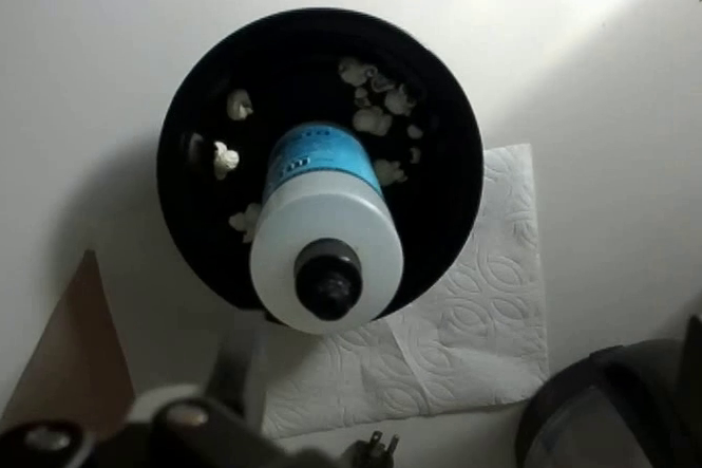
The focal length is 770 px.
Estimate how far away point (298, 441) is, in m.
0.553
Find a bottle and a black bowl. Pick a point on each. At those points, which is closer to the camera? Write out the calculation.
Bottle: at (325, 257), depth ≈ 29.2 cm
Black bowl: at (273, 59), depth ≈ 44.5 cm
Compare the depths: 29.2 < 44.5
Closer to the camera: bottle
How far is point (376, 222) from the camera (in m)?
0.310
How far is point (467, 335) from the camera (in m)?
0.525
